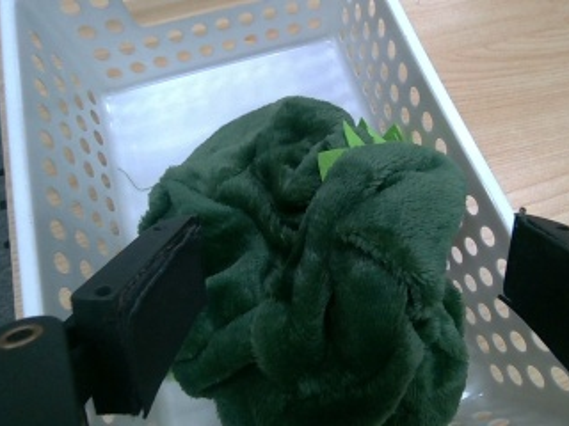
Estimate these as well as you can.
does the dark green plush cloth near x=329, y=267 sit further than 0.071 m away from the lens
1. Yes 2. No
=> 1. Yes
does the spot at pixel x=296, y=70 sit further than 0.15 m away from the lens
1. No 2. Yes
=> 2. Yes
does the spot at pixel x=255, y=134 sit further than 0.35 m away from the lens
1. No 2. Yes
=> 1. No
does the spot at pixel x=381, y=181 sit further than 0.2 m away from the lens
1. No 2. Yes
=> 1. No
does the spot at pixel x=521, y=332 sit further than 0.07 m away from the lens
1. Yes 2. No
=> 1. Yes
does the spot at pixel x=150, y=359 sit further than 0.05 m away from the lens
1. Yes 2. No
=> 1. Yes
